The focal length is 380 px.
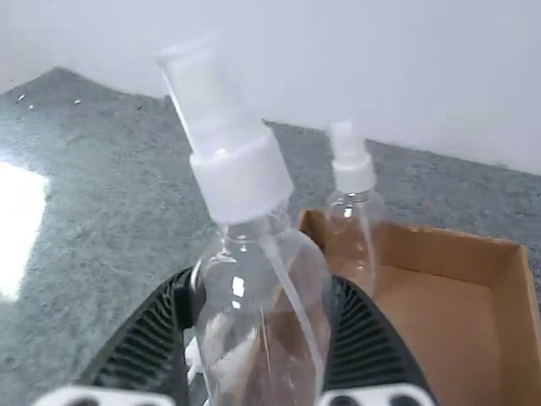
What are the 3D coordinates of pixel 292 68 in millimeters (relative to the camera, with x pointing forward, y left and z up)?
(507, -20, 179)

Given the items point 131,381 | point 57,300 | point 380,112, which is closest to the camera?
point 131,381

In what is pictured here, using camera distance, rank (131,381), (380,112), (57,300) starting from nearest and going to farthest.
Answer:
(131,381) → (57,300) → (380,112)

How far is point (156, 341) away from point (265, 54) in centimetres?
47.2

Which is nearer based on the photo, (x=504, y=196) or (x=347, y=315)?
(x=347, y=315)

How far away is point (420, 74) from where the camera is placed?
0.433 meters

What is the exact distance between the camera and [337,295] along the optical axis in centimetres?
11.4

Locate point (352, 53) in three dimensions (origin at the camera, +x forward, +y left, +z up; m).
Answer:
(0.454, -0.089, 0.178)

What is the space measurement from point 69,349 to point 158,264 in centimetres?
9.7

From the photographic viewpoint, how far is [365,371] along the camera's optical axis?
0.084 meters

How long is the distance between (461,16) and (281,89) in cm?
23.9

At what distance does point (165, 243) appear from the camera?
1.225 feet

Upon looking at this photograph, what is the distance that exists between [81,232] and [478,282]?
0.376 meters

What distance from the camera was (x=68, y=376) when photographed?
0.276 meters

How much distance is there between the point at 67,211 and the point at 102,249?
3.28 inches

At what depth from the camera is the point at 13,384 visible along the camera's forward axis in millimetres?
275

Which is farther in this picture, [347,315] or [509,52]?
[509,52]

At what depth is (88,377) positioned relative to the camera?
0.079 meters

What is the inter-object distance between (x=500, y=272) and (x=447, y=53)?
23.7 centimetres

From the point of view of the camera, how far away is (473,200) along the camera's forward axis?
411 mm

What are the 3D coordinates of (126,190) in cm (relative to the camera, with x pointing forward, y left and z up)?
(43.9, 17.4, 1.5)

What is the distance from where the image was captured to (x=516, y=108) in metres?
0.410

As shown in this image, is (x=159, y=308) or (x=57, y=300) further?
(x=57, y=300)
